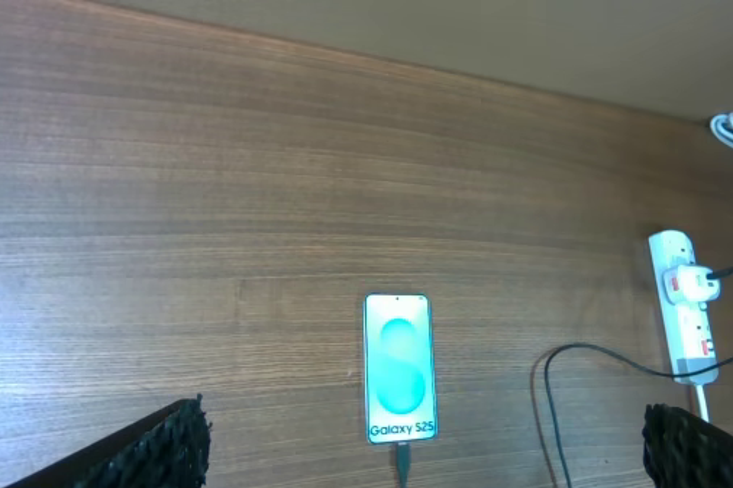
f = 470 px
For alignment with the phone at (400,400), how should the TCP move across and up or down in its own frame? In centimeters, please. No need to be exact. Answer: The gripper should go 3 centimeters to the left and 25 centimeters down.
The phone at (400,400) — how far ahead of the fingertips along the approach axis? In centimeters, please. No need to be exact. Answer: I'd say 28 centimeters.
